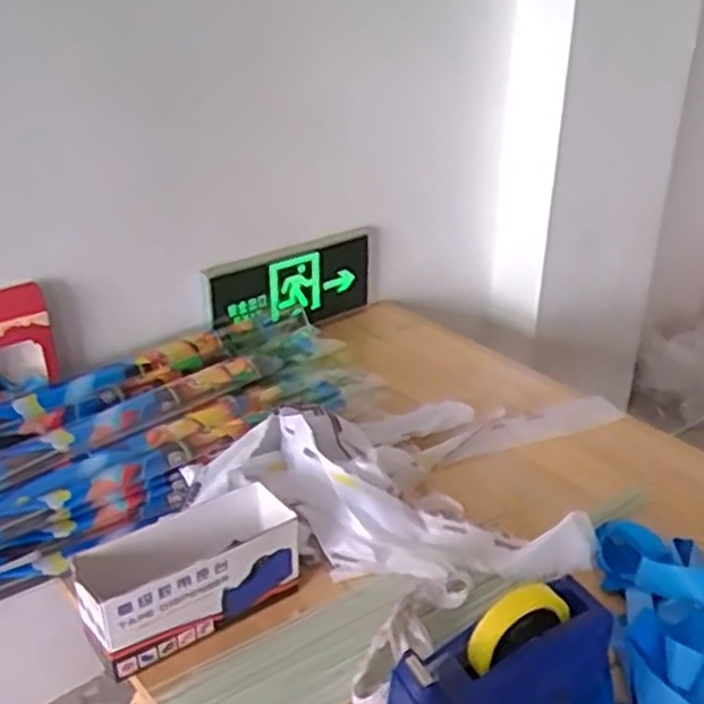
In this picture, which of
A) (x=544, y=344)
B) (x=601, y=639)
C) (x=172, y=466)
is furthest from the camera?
(x=544, y=344)

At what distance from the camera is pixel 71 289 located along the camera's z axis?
3.661 feet

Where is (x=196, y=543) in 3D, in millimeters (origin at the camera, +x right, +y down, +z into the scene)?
(-159, 197, 843)

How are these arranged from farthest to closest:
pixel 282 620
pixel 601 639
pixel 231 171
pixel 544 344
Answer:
pixel 544 344 → pixel 231 171 → pixel 282 620 → pixel 601 639

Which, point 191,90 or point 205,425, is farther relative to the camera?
point 205,425

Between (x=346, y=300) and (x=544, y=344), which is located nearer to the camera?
(x=346, y=300)

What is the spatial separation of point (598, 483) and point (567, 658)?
35.6cm

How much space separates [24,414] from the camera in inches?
40.57

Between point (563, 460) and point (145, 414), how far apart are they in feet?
1.761

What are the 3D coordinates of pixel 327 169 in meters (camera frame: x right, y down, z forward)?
(-0.040, -0.289, 1.305)

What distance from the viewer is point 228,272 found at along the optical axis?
4.058 ft

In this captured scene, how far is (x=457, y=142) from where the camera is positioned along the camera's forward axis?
4.788 ft

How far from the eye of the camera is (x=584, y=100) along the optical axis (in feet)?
4.837

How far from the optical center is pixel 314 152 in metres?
1.258

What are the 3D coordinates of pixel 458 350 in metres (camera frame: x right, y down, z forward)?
(0.180, -0.002, 1.385)

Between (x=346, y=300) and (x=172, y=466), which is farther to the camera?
(x=346, y=300)

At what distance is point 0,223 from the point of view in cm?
90.2

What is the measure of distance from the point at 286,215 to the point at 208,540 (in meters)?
0.628

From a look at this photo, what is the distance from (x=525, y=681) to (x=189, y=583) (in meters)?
0.316

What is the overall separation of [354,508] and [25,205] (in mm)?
492

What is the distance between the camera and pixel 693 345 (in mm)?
2050

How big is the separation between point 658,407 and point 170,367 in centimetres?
145.5

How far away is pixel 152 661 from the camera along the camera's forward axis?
2.557 feet
